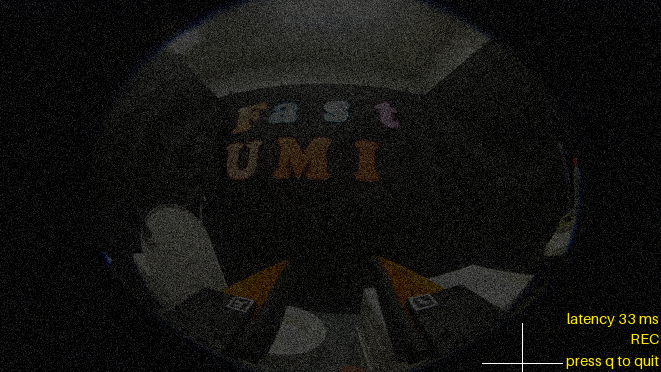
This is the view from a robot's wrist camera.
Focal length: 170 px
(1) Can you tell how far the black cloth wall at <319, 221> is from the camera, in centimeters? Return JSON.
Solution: {"result_cm": 104.5}
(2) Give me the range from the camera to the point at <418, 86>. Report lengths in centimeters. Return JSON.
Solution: {"result_cm": 124.2}
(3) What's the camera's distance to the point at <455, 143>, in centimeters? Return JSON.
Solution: {"result_cm": 86.9}
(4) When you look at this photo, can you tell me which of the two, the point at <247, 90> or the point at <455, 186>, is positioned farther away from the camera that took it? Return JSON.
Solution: {"result": "point at <247, 90>"}
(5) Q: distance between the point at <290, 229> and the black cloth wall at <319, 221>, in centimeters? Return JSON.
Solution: {"result_cm": 20.9}
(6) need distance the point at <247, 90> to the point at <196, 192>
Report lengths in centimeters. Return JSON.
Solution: {"result_cm": 125.1}
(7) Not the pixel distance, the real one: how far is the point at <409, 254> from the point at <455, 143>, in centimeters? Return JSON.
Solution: {"result_cm": 93.9}
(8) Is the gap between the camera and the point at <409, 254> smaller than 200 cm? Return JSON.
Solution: {"result": true}
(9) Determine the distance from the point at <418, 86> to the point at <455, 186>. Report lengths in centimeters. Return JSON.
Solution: {"result_cm": 127.0}
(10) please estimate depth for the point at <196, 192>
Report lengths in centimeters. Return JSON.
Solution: {"result_cm": 103.5}
